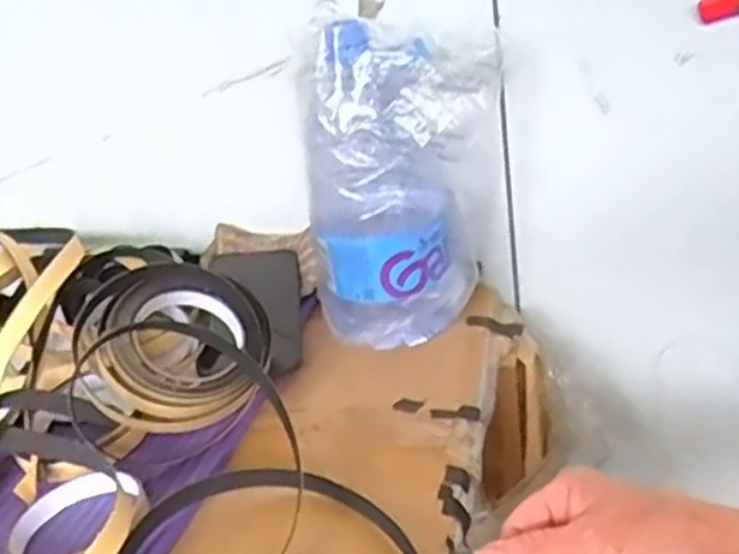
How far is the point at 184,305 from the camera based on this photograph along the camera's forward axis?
643mm

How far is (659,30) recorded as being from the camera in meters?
0.627

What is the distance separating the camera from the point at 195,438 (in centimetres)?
58.4

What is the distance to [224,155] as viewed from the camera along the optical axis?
0.761 meters

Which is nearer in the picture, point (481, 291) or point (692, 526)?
point (692, 526)

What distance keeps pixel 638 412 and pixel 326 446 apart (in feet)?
1.161

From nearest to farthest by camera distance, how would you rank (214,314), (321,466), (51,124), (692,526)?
(692,526) → (321,466) → (214,314) → (51,124)

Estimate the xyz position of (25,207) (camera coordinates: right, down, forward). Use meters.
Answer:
(-0.354, -0.072, 0.844)

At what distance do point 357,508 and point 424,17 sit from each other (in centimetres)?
39.3

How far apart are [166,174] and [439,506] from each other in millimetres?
448

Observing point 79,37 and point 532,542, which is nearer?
point 532,542

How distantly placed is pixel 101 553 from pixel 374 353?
0.270m

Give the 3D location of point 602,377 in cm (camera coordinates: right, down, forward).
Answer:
(22.0, 9.5, 76.9)

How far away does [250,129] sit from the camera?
739mm

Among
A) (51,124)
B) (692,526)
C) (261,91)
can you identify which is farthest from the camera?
(51,124)

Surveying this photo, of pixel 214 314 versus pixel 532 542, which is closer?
pixel 532 542

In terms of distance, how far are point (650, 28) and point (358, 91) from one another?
0.785ft

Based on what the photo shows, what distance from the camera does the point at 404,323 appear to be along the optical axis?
637 millimetres

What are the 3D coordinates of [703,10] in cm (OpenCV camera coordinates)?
(24.0, -19.2, 58.7)

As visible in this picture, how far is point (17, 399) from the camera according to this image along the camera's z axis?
1.873ft

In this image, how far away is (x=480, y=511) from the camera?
1.971 feet

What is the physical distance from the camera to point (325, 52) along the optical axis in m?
0.581
